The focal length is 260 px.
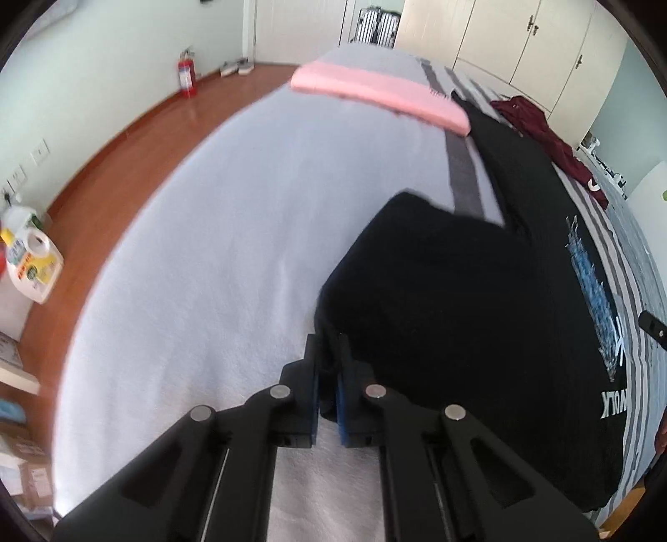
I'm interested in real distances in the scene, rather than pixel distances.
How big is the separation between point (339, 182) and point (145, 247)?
0.17m

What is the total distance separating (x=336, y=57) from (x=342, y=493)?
78.2 centimetres

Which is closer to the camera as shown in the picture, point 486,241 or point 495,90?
point 486,241

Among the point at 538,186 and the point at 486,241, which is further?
the point at 538,186

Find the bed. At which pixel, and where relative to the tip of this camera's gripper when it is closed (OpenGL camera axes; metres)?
(200,267), offset (-0.085, 0.038, -0.026)

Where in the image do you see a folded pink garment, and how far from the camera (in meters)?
(375, 94), 0.313 meters

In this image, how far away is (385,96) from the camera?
313 mm

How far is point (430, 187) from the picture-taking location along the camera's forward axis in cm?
22.9

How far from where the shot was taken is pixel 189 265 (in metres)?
0.16

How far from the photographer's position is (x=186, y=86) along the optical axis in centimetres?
113.7

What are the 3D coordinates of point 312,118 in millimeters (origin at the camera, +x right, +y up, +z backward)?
(-20, 187, -272)

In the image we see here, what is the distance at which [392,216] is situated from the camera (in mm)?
171

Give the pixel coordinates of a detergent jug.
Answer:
(31, 267)

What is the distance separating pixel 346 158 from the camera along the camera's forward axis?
233mm

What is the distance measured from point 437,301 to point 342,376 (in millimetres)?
86

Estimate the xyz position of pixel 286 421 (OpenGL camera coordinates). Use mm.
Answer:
(-13, -45, -69)

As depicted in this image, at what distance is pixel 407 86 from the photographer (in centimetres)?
35.8

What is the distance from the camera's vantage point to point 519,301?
5.88 inches

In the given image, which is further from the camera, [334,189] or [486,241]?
[334,189]

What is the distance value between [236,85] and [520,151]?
1.78 m
